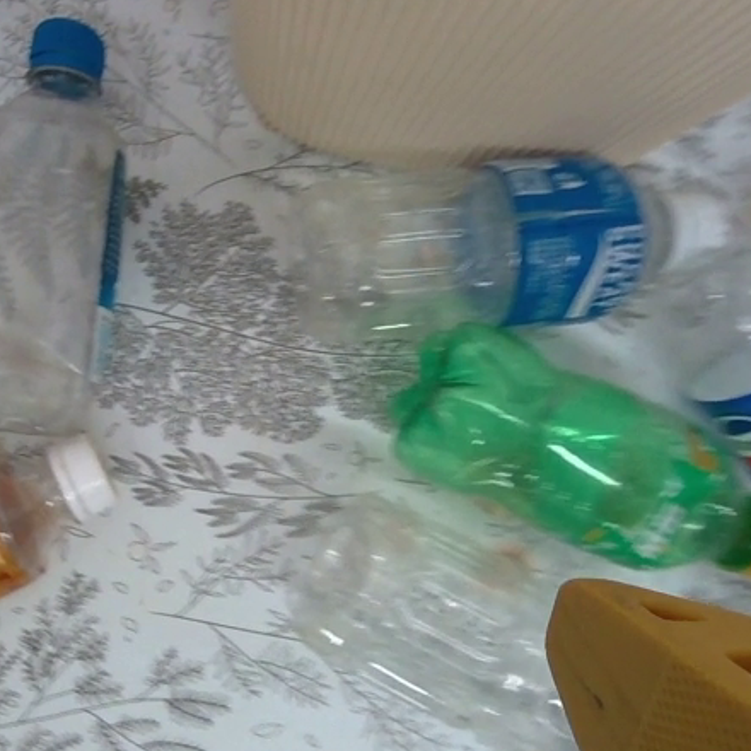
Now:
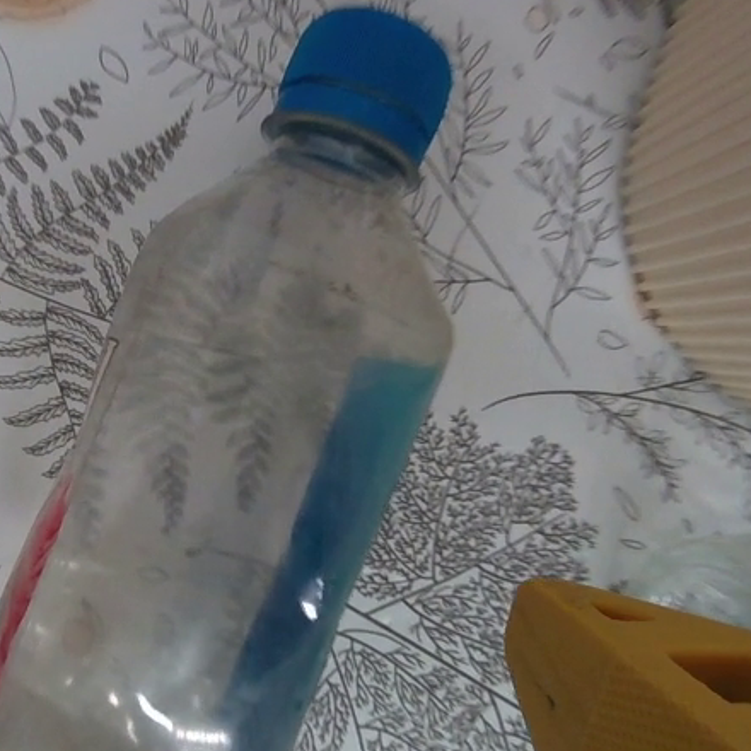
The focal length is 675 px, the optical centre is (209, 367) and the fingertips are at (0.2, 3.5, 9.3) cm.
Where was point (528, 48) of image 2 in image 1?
[168, 20]
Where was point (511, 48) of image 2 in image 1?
[160, 22]
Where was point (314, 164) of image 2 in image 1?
[50, 87]
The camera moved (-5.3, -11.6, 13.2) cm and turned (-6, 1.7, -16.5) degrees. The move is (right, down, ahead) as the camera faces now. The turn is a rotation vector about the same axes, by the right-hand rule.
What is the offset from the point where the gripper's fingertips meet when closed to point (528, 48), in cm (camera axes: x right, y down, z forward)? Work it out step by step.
In image 1: (168, 20)
Lens distortion: small
With the camera's turn undone = (168, 20) rotated by (6, -1.7, 16.5) degrees = (262, -74)
Disparity in x = 262 - 528 = -266 px
Pixels from centre = 262 - 209 = 53 px
Depth = (focal length × move right - pixels from centre × move ahead) / disparity = (675 × (-5.3) - 53 × 13.2) / (-266) = (-3577.5 - 699.6) / (-266) = -4277.1 / (-266) = 16.1 cm
Right of the camera = (x - centre x) × depth / focal length = (528 - 209) × 16.1 / 675 = 7.6 cm
Down from the camera = (y - centre y) × depth / focal length = (48 - 367) × 16.1 / 675 = -7.6 cm
From the fingertips = (right, down, depth) - fingertips = (7.6, -7.6, 16.1) - (0.2, 3.5, 9.3) = (7.4, -11.1, 6.8) cm
Between the fingers? no
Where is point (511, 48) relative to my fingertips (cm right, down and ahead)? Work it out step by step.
In image 1: (160, 22)
Lens distortion: small
With the camera's turn undone = (160, 22) rotated by (6, -1.7, 16.5) degrees = (253, -74)
Disparity in x = 253 - 511 = -258 px
Pixels from centre = 253 - 209 = 44 px
Depth = (focal length × move right - pixels from centre × move ahead) / disparity = (675 × (-5.3) - 44 × 13.2) / (-258) = (-3577.5 - 580.8) / (-258) = -4158.3 / (-258) = 16.1 cm
Right of the camera = (x - centre x) × depth / focal length = (511 - 209) × 16.1 / 675 = 7.2 cm
Down from the camera = (y - centre y) × depth / focal length = (48 - 367) × 16.1 / 675 = -7.6 cm
From the fingertips = (right, down, depth) - fingertips = (7.2, -7.6, 16.1) - (0.2, 3.5, 9.3) = (7.0, -11.1, 6.8) cm
Between the fingers? no
